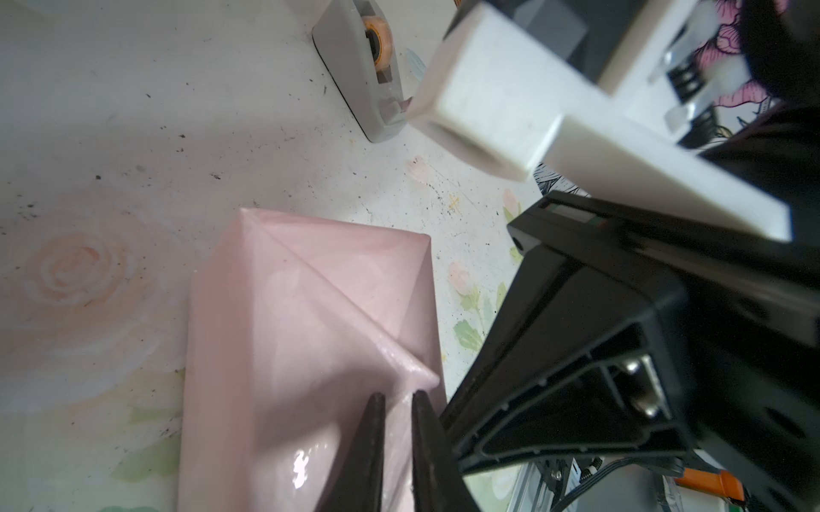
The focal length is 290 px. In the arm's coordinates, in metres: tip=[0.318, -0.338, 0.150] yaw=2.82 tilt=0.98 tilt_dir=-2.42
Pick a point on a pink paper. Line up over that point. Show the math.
Pink paper: pixel (314, 326)
Spot straight below the gripper: (391, 411)
Error right in the picture: about -0.027 m
Error up in the picture: about 0.025 m
Picture right, in the arm's axes = (cos(yaw), sin(yaw)) = (cos(2.82), sin(2.82)) = (-0.949, 0.316)
Picture up, in the arm's axes = (-sin(yaw), cos(yaw)) = (-0.316, -0.949)
Move = error right * picture right + error up * picture up = -0.027 * (-0.949, 0.316) + 0.025 * (-0.316, -0.949) = (0.018, -0.032) m
New position = tip + move = (0.318, -0.338) + (0.018, -0.032) = (0.336, -0.370) m
Distance to move = sqrt(0.018^2 + (-0.032)^2) = 0.037 m
Lined up before moving (within 0.02 m)? 0.037 >= 0.02, so no
